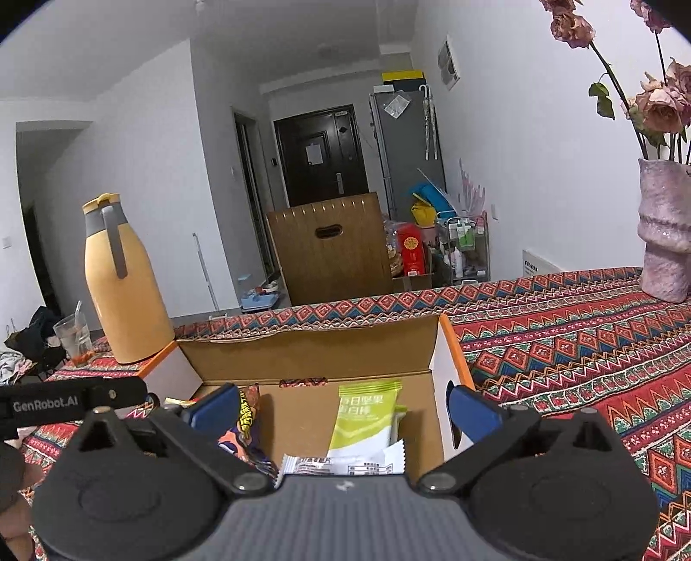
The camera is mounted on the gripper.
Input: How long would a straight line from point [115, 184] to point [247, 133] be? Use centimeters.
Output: 172 cm
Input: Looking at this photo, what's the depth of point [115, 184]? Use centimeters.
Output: About 237 cm.
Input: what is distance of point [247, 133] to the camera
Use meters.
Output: It's about 3.36 m away.
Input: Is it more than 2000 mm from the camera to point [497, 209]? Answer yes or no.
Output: no
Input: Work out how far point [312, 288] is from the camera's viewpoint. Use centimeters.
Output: Looks like 109 cm.
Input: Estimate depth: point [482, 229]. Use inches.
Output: 70 in or so.
